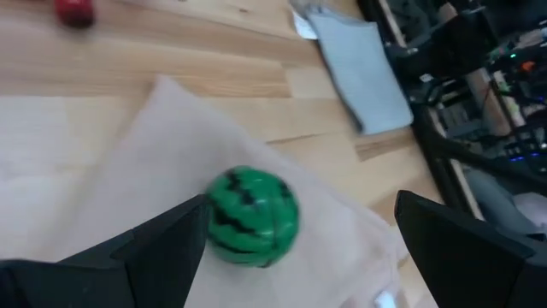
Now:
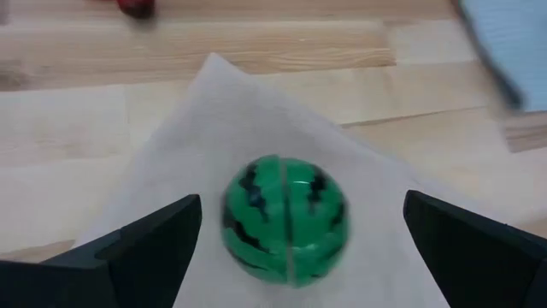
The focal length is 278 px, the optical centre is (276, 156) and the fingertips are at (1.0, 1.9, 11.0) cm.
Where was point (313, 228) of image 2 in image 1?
[288, 217]
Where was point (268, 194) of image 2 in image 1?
[257, 195]
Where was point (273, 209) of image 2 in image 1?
[263, 207]
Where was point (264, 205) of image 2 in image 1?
[255, 204]
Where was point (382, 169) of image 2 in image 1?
[297, 176]
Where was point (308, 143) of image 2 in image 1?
[246, 157]
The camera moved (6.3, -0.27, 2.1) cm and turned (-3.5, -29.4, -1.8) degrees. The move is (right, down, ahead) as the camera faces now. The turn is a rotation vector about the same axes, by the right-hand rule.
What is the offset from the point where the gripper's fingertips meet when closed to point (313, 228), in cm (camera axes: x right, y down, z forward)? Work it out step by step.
In image 1: (288, 217)
Lens distortion: small
With the camera's turn undone = (288, 217) rotated by (3.5, 29.4, 1.8) degrees = (445, 211)
Parallax in x = 445 - 313 = 132 px
Pixels from centre = 445 - 276 = 169 px
Depth = (focal length × move right - pixels from centre × move ahead) / parallax = (278 × 6.3 - 169 × 2.1) / 132 = (1751.4 - 354.9) / 132 = 1396.5 / 132 = 10.6 cm
Right of the camera = (x - centre x) × depth / focal length = (313 - 276) × 10.6 / 278 = 1.4 cm
Down from the camera = (y - centre y) × depth / focal length = (228 - 156) × 10.6 / 278 = 2.7 cm
From the fingertips = (right, down, depth) - fingertips = (1.4, 2.7, 10.6) - (1.0, 1.9, 11.0) = (0.4, 0.8, -0.4) cm
Is that point where the fingertips would close? yes
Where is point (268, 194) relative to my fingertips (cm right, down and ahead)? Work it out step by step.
In image 1: (257, 195)
Lens distortion: small
With the camera's turn undone = (257, 195) rotated by (3.5, 29.4, 1.8) degrees = (407, 182)
Parallax in x = 407 - 268 = 139 px
Pixels from centre = 407 - 276 = 131 px
Depth = (focal length × move right - pixels from centre × move ahead) / parallax = (278 × 6.3 - 131 × 2.1) / 139 = (1751.4 - 275.1) / 139 = 1476.3 / 139 = 10.6 cm
Right of the camera = (x - centre x) × depth / focal length = (268 - 276) × 10.6 / 278 = -0.3 cm
Down from the camera = (y - centre y) × depth / focal length = (194 - 156) × 10.6 / 278 = 1.4 cm
From the fingertips = (right, down, depth) - fingertips = (-0.3, 1.4, 10.6) - (1.0, 1.9, 11.0) = (-1.3, -0.5, -0.4) cm
Is that point where the fingertips would close? yes
